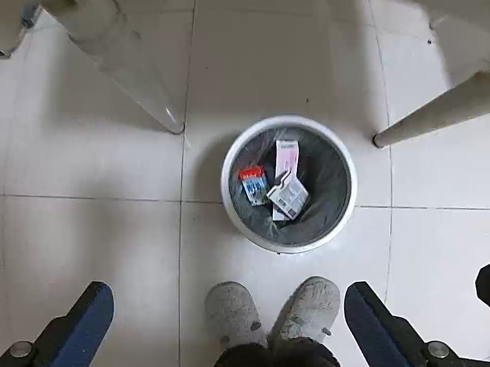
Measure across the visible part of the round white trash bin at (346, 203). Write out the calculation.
True size ≈ 24.3 cm
Opposite edges: (227, 214), (348, 154)
Size in the image = √((348 − 227)² + (214 − 154)²) = 135 px
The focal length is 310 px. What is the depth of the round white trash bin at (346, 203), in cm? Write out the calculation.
Depth = focal length × true size ÷ size in the image = 310 × 24.3 ÷ 135 = 55.8 cm
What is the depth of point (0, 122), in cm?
80.2
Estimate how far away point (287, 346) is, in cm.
67.5
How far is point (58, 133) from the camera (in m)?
0.799
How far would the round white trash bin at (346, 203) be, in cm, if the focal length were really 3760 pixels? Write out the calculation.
Depth = focal length × true size ÷ size in the image = 3760 × 24.3 ÷ 135 = 676.8 cm
